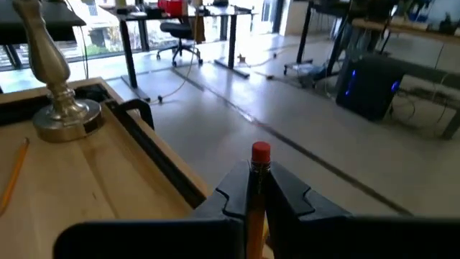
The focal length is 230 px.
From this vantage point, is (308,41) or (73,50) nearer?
(73,50)

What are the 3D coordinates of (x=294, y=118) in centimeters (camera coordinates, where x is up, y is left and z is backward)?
(11.2, -58.7, -227.7)

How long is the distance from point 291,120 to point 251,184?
2.230 metres

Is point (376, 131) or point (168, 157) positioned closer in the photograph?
point (168, 157)

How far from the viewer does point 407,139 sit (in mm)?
2109

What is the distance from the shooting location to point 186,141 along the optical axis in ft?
6.092

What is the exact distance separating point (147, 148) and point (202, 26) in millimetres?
2941

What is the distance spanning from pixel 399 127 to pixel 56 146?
2685mm

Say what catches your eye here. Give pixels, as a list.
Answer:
- orange pencil [257,189]

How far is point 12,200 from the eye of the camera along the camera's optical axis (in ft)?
1.123

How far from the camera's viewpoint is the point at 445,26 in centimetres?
198.0

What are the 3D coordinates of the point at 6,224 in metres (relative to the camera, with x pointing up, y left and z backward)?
(-0.127, 0.307, -0.311)

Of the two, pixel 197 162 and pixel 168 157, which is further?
pixel 197 162

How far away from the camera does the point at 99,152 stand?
44.3 cm

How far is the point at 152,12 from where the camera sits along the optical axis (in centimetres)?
206.8

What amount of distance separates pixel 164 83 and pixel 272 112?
4.337ft

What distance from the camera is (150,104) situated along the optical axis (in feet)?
7.570

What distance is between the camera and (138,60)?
10.815 feet
